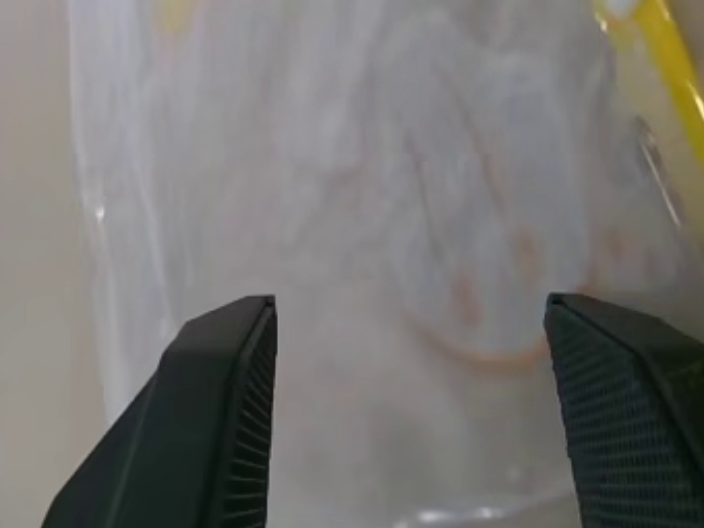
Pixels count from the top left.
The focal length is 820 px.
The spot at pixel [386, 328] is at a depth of 0.135 m.
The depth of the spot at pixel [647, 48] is 0.096 m.
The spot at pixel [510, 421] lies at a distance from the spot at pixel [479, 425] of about 0.006 m.
